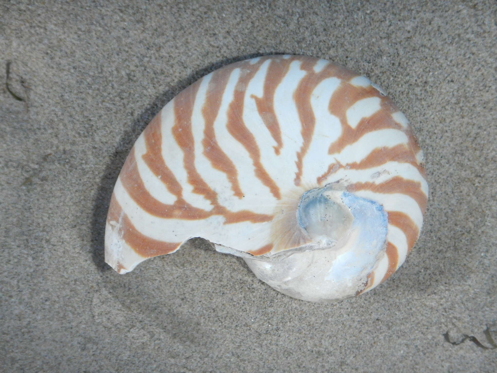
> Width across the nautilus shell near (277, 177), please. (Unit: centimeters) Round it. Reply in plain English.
It measures about 11 centimetres.
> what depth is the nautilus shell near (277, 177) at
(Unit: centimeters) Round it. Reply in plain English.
It's about 21 centimetres away.
